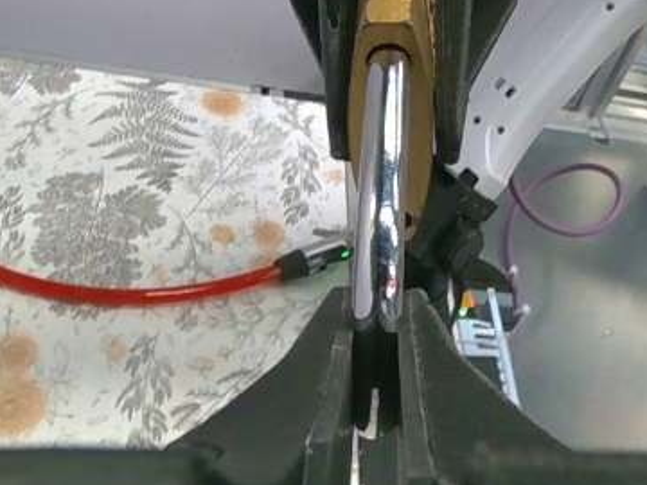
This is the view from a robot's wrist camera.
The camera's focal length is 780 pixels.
The range from the camera to pixel column 507, row 132 is fifty-two centimetres.
Measured from the camera, the closer of pixel column 173, row 90 and pixel column 567, row 484 is pixel column 567, row 484.
In the depth comparison of pixel column 502, row 180 and pixel column 628, row 227, the closer one is pixel column 502, row 180.
Comparing how far pixel column 475, row 435 and pixel column 117, row 164 are from the camera, the farther is pixel column 117, row 164.
